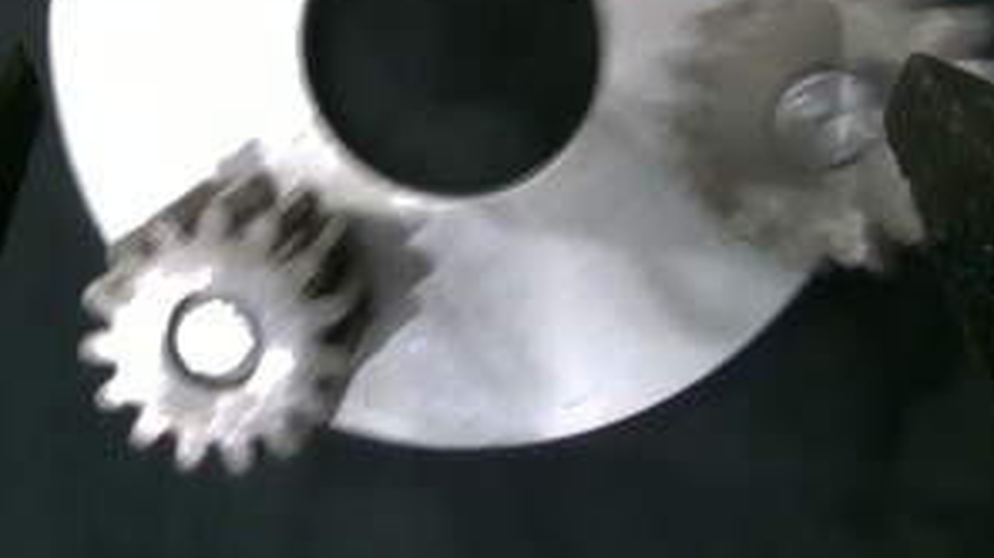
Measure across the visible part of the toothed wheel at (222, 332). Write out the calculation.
True size ≈ 4.0 cm
Endpoints: (215, 447), (232, 182)
Apparent size = √((232 − 215)² + (447 − 182)²) = 266 px
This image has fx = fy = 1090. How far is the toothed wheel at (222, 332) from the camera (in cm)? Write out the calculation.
Depth = focal length × true size / apparent size = 1090 × 4.0 / 266 = 16.4 cm
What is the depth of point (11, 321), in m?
0.21
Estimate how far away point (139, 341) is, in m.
0.16
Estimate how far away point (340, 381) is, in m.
0.17
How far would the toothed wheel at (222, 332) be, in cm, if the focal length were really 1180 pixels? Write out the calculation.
Depth = focal length × true size / apparent size = 1180 × 4.0 / 266 = 17.7 cm
